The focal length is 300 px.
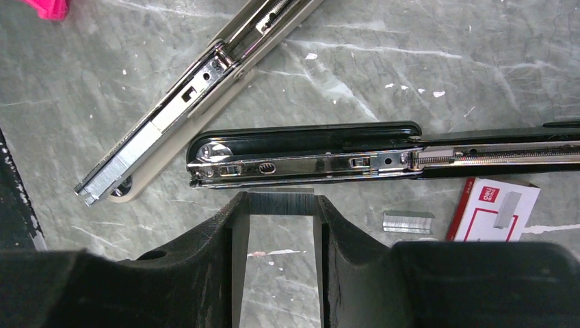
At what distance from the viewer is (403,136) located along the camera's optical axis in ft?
0.593

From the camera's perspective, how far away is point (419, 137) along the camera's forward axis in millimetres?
168

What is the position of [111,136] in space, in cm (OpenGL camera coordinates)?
(-13.7, 2.0, -22.0)

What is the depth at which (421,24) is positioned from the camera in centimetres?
17.5

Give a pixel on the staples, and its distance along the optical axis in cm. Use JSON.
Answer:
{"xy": [280, 201], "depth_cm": 15.1}

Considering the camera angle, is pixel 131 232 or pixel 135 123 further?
pixel 131 232

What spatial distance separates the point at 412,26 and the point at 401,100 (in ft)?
0.144

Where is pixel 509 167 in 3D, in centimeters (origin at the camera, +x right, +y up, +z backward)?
(12.0, -0.3, -16.5)

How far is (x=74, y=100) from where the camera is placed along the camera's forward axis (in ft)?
0.709

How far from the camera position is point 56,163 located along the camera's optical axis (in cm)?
23.2

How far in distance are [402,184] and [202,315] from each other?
164mm

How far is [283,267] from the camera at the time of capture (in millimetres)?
231

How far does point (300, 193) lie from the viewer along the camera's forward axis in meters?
0.151

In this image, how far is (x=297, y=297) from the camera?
9.30 inches

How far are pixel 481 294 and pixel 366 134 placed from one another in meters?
0.161

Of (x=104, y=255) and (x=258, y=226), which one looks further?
(x=104, y=255)

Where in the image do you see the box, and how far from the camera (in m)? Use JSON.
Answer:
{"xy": [495, 212], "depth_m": 0.188}

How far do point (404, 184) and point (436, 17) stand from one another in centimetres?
10.4

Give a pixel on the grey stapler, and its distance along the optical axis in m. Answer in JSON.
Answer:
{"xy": [199, 76], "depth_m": 0.175}

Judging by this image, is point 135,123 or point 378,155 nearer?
point 378,155
